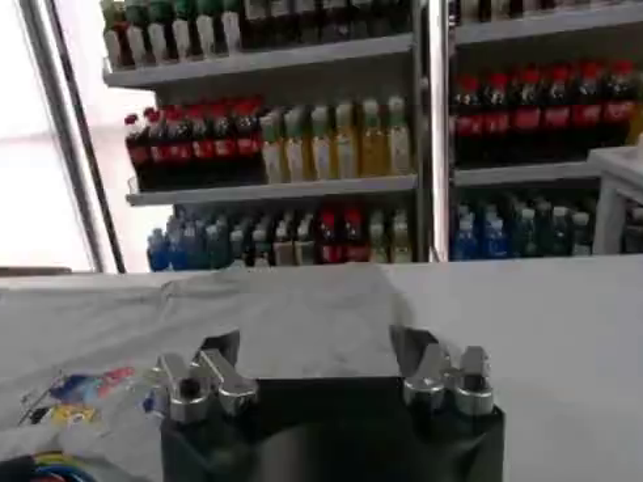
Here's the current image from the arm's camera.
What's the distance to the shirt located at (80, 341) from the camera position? 41.7 centimeters or so.
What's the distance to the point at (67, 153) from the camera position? 199.7 centimeters or so.
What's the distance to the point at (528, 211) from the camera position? 120.9 centimeters or so.
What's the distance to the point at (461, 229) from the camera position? 123.7 centimeters or so.
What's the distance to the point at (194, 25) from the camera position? 120.9 centimeters or so.
